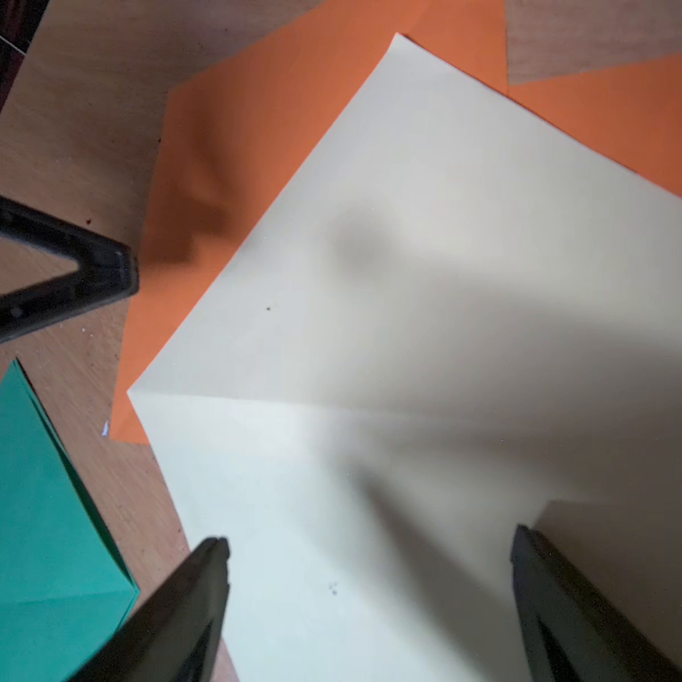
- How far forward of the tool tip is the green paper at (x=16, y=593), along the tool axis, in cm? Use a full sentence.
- Only counting the approach direction, the green paper at (x=16, y=593) is forward of the fingertip plane by 5.7 centimeters.
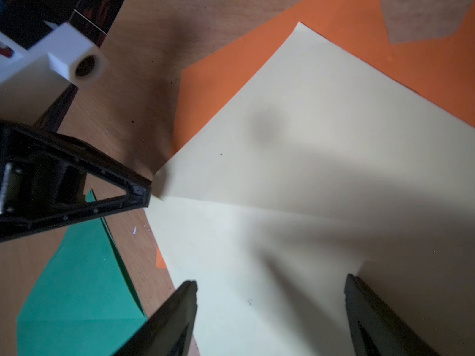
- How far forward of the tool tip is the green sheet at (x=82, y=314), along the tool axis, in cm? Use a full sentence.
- Only counting the approach direction, the green sheet at (x=82, y=314) is forward of the fingertip plane by 5.4 centimeters.
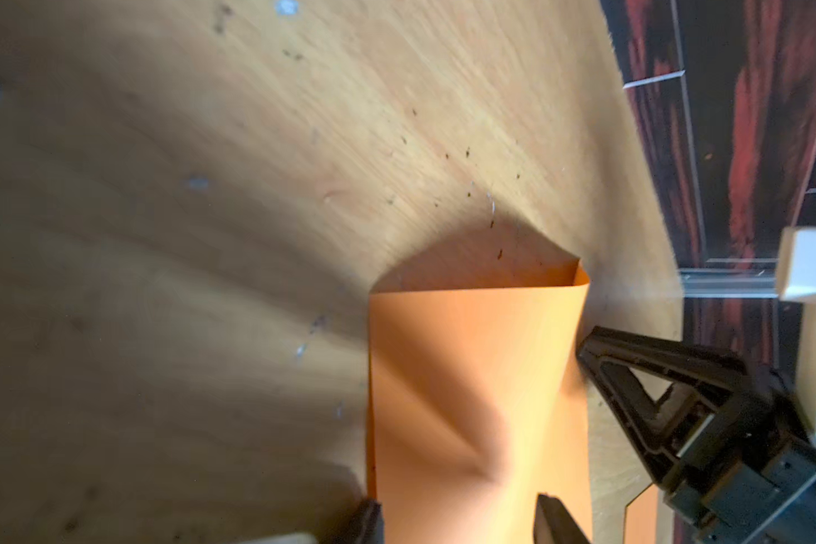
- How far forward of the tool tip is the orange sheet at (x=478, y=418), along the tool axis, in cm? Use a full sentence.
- Only counting the approach direction, the orange sheet at (x=478, y=418) is forward of the fingertip plane by 4.0 centimeters.
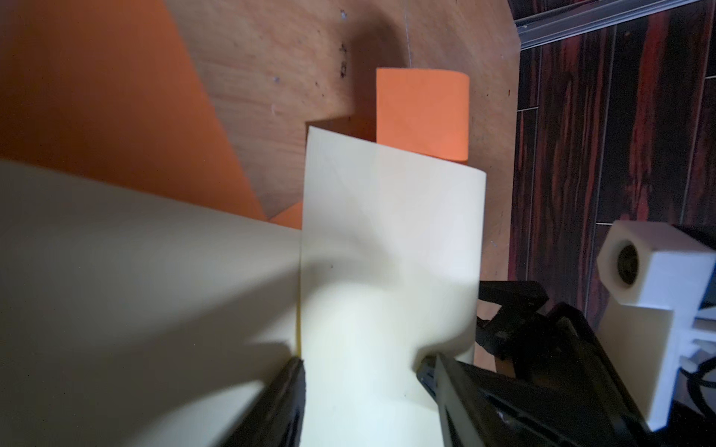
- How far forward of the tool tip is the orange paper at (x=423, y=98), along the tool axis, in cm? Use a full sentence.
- Only counting the approach direction, the orange paper at (x=423, y=98) is forward of the fingertip plane by 4.7 centimeters.
